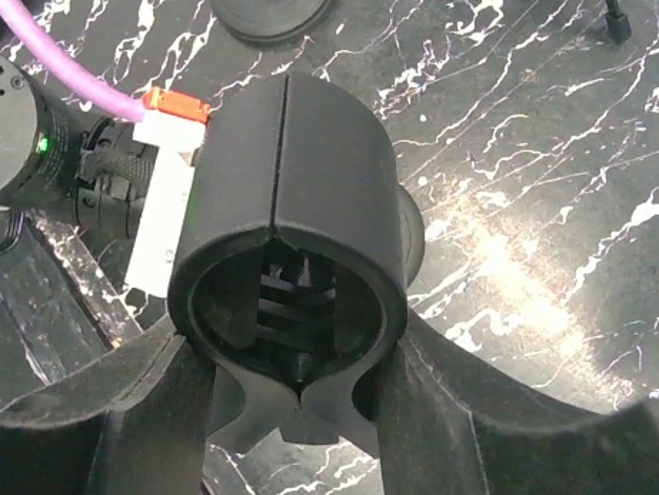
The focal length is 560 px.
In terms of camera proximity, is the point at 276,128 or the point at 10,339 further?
the point at 10,339

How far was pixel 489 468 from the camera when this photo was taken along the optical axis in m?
0.058

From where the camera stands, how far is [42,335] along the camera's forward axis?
49.3 centimetres

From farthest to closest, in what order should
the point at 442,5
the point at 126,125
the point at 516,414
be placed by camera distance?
1. the point at 442,5
2. the point at 126,125
3. the point at 516,414

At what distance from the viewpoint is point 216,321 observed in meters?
0.115

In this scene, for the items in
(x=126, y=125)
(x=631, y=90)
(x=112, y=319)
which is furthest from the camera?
(x=112, y=319)

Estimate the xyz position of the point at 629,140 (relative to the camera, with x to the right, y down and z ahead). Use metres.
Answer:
(0.211, -0.075, 0.401)

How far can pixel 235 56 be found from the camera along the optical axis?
1.535 ft

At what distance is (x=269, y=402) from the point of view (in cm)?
12.6

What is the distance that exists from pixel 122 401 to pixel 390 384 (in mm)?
57

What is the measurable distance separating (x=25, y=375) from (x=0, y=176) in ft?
1.242

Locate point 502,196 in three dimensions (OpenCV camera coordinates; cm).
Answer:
(12.6, -3.7, 41.7)

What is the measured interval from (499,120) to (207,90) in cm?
24.0

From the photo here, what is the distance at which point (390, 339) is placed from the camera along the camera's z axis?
0.358ft

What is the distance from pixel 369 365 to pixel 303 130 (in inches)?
1.93

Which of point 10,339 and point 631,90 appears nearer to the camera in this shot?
point 631,90

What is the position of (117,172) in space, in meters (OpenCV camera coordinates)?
(-0.095, -0.034, 0.245)

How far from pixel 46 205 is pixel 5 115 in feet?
0.169

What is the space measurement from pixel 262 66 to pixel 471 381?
420 mm

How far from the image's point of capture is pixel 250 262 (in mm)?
113

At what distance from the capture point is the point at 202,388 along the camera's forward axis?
121 mm

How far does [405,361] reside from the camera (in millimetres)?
101

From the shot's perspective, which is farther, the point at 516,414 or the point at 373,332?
the point at 373,332
